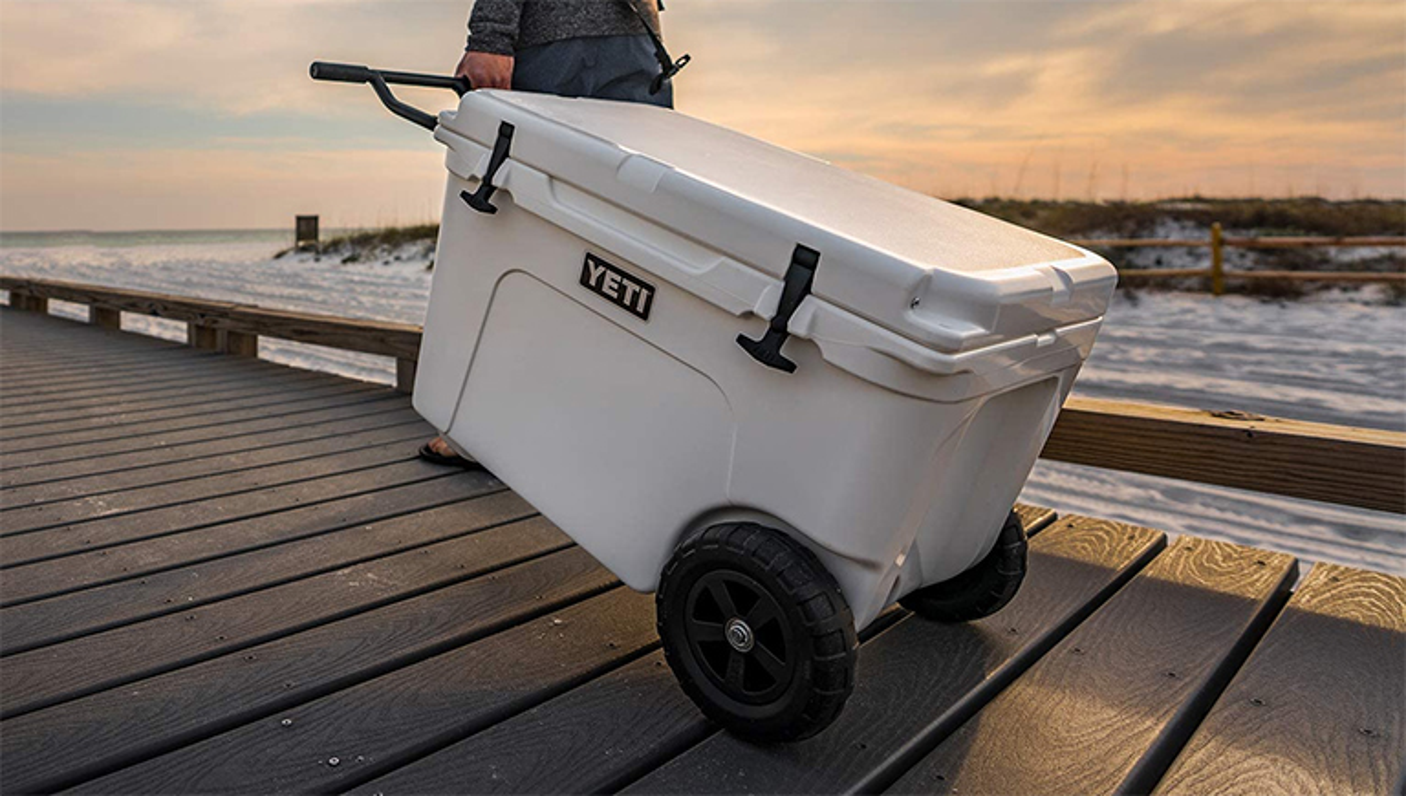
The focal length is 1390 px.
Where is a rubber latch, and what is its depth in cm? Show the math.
Position in the image: (784, 311)
Endpoints: (764, 363), (810, 249)
Apparent size = √((810 - 764)² + (363 - 249)²) = 123 px
Real size ≈ 12.1 cm
Depth = focal length · real size / apparent size = 1390 · 12.1 / 123 = 136.7 cm
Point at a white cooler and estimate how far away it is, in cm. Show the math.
Position in the image: (744, 372)
Endpoints: (447, 213), (1024, 548)
Apparent size = √((1024 - 447)² + (548 - 213)²) = 667 px
Real size ≈ 72.3 cm
Depth = focal length · real size / apparent size = 1390 · 72.3 / 667 = 150.7 cm
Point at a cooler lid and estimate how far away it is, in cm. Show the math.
Position in the image: (802, 207)
Endpoints: (462, 103), (1099, 311)
Apparent size = √((1099 - 462)² + (311 - 103)²) = 670 px
Real size ≈ 71.5 cm
Depth = focal length · real size / apparent size = 1390 · 71.5 / 670 = 148.3 cm
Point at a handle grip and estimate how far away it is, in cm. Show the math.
Position in the image: (385, 90)
Endpoints: (308, 68), (462, 96)
Apparent size = √((462 - 308)² + (96 - 68)²) = 157 px
Real size ≈ 21.3 cm
Depth = focal length · real size / apparent size = 1390 · 21.3 / 157 = 188.6 cm
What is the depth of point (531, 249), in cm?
169.1
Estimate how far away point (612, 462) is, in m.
1.614
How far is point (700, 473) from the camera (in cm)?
151.8
